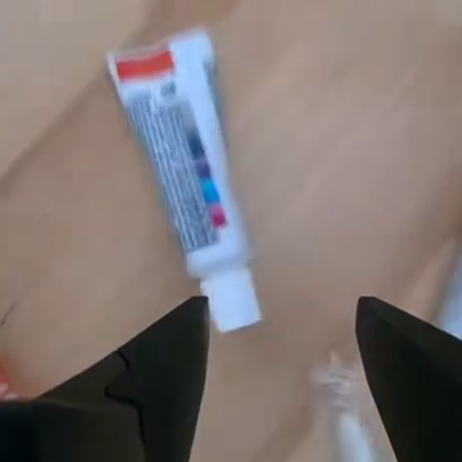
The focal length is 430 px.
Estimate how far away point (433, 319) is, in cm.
16.5
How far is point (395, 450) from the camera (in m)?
0.09
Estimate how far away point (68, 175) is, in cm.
14.8
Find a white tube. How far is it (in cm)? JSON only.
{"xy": [183, 167], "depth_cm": 13.9}
